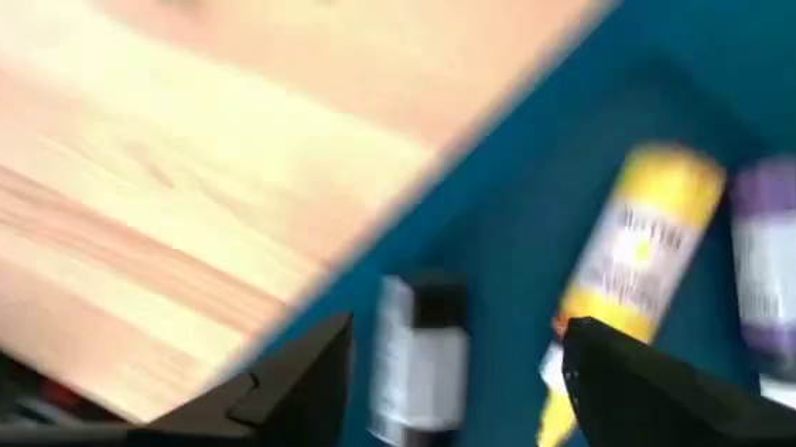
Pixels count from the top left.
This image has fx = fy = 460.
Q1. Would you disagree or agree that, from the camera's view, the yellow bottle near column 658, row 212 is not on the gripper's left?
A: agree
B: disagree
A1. A

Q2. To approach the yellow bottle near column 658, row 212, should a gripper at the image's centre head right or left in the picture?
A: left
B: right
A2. B

